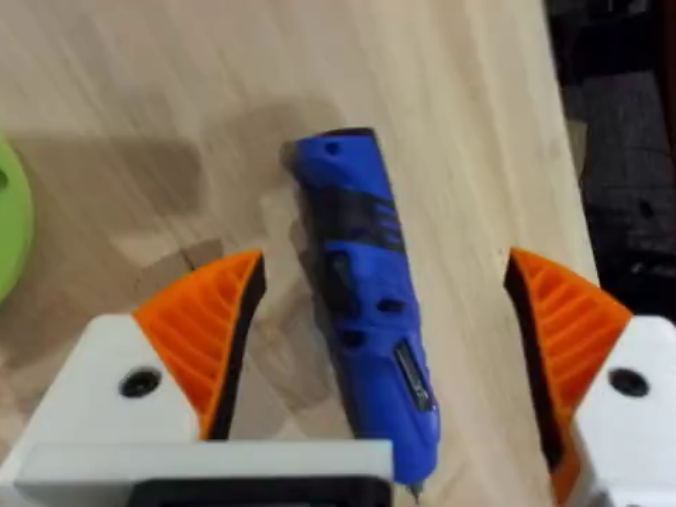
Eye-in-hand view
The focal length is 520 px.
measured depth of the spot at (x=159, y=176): 21.7 cm.
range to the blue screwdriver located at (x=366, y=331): 25.5 cm.
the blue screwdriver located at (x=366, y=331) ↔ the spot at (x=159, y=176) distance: 11.9 cm.
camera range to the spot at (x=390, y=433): 27.4 cm.
